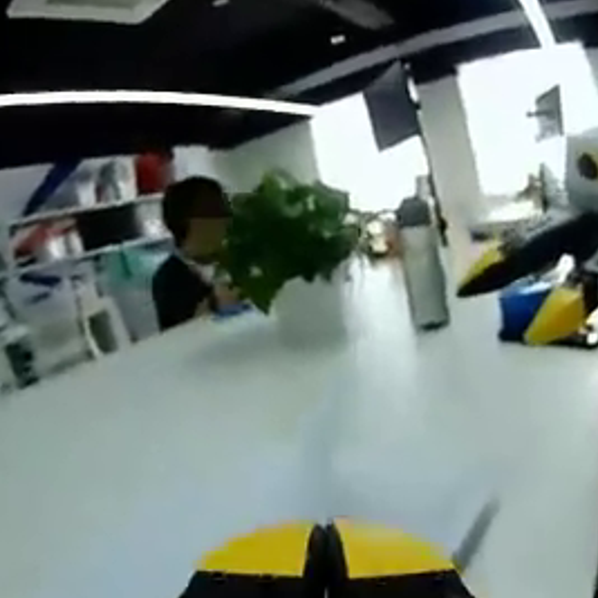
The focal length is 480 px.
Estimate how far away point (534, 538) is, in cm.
27.7
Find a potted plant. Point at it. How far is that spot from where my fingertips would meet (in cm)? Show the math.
Where the fingertips would meet: at (308, 507), depth ≈ 12.4 cm
Potted plant: at (292, 234), depth ≈ 83.8 cm
Forward = object depth - fingertip depth = 83.8 - 12.4 = 71.4 cm
Right of the fingertips ≈ -4.4 cm
Down from the fingertips ≈ -21.2 cm
Distance = √(forward² + right² + down²) = √(71.4² + (-4.4)² + (-21.2)²) = 74.6 cm
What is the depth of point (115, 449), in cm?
58.5
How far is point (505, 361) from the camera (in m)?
0.610
